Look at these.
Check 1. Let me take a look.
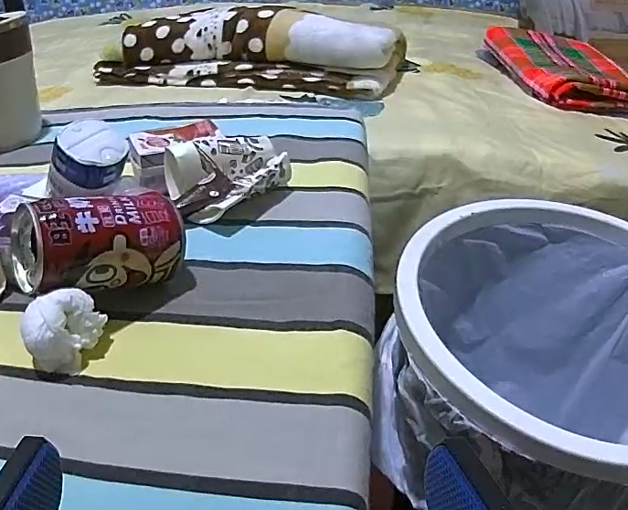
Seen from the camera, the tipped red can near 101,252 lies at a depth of 10.5 inches.
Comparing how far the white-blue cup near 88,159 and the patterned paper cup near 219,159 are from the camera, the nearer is the white-blue cup.
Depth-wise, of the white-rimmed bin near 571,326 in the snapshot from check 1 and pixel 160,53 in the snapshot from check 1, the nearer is the white-rimmed bin near 571,326 in the snapshot from check 1.
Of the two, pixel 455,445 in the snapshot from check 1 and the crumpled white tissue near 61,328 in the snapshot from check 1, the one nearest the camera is pixel 455,445 in the snapshot from check 1.
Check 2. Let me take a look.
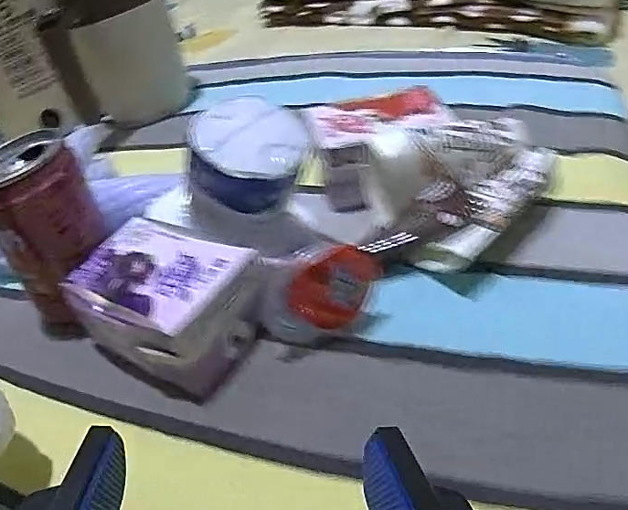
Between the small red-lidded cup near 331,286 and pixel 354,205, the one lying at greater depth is pixel 354,205.
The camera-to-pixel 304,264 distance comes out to 8.1 inches.
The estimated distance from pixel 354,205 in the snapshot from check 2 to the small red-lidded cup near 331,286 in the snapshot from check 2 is 3.2 inches.
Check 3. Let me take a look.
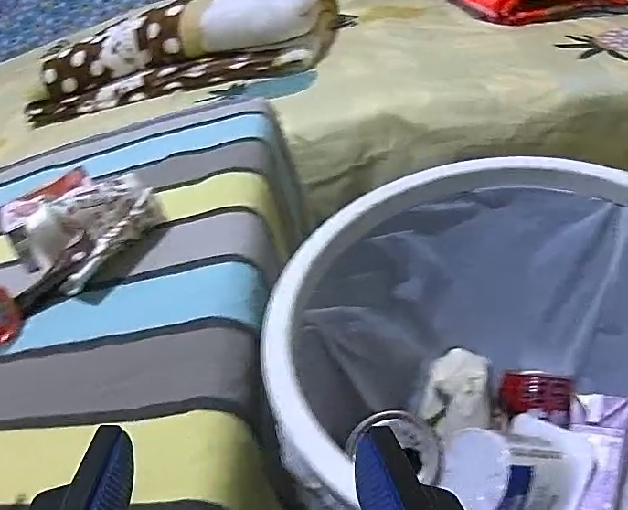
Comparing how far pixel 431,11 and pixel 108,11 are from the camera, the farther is pixel 108,11.
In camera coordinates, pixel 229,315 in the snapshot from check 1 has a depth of 11.8 inches.
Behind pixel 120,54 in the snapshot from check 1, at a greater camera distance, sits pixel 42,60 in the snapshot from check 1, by 7.9 inches.
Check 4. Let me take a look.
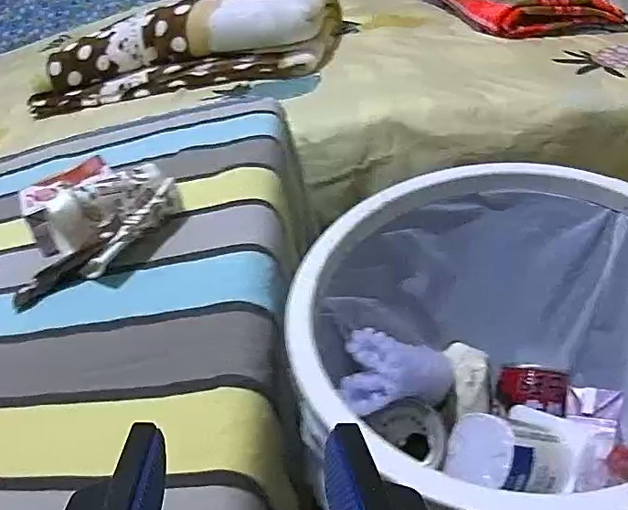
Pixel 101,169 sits 15.4 inches from the camera.
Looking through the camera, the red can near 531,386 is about 12.8 inches away.
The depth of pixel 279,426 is 10.0 inches.
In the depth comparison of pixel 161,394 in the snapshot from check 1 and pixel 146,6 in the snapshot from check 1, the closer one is pixel 161,394 in the snapshot from check 1.
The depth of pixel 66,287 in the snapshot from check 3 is 12.7 inches.
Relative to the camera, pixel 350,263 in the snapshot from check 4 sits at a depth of 12.8 inches.
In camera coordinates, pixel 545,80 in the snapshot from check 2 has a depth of 14.4 inches.
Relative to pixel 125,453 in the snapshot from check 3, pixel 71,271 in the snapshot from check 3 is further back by 8.3 inches.
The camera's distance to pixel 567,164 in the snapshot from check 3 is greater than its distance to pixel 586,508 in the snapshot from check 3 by 2.6 inches.
